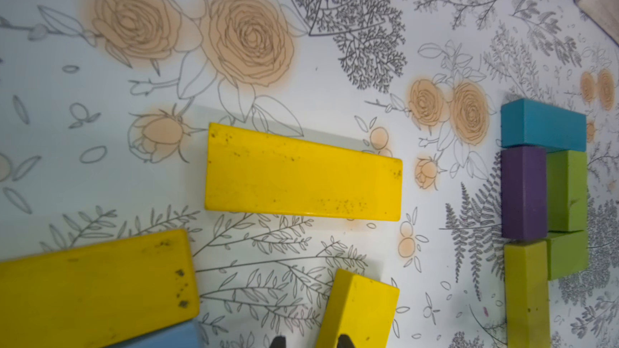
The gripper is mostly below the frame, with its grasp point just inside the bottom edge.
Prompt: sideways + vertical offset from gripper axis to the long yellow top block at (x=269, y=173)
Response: 0.015 meters left, then 0.057 meters up

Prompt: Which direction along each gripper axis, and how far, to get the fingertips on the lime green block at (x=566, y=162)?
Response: 0.202 meters right, then 0.034 meters up, then 0.122 meters forward

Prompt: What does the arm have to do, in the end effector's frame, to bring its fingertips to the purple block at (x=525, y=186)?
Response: 0.148 meters right, then 0.027 meters up, then 0.091 meters forward

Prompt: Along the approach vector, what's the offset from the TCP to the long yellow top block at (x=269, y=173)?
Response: about 0.028 meters

